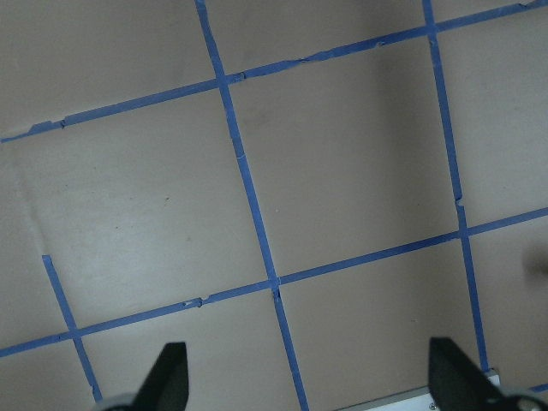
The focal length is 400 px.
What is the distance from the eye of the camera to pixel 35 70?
425 millimetres

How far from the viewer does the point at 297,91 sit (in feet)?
1.458

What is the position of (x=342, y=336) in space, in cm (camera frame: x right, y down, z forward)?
(8.3, 16.5, 50.0)

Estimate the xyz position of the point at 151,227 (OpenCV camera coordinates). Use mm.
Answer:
(-145, 25, 462)

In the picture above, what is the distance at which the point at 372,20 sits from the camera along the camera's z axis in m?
0.435

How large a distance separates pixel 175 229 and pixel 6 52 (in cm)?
25.9

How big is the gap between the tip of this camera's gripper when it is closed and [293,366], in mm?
374

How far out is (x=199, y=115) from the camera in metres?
0.443

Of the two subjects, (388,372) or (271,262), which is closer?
(271,262)

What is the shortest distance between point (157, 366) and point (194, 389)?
1.384 ft

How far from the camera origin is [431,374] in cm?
14.4

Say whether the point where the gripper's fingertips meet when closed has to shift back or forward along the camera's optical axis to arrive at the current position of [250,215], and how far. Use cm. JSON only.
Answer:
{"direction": "forward", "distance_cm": 30.6}

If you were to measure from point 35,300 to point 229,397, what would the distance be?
0.264 m

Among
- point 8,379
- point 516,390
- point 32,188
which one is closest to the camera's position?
point 32,188

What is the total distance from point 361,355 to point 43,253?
405 mm

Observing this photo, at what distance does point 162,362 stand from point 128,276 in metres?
0.370

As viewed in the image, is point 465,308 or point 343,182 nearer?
point 343,182

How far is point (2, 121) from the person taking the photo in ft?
1.419

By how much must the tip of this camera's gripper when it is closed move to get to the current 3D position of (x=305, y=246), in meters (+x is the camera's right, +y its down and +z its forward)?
(0.023, -0.009, 0.317)

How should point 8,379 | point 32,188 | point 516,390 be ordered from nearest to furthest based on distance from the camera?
point 32,188 → point 8,379 → point 516,390

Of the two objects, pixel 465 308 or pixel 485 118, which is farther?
pixel 465 308

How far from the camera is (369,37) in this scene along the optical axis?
43.8cm

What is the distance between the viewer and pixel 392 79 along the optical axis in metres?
0.448

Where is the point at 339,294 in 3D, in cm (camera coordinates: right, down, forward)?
(7.8, 11.0, 49.0)

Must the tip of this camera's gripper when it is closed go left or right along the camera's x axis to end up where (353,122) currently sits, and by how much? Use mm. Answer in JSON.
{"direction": "right", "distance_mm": 76}

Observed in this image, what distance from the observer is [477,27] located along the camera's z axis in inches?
17.41

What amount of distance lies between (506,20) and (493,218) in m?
0.227
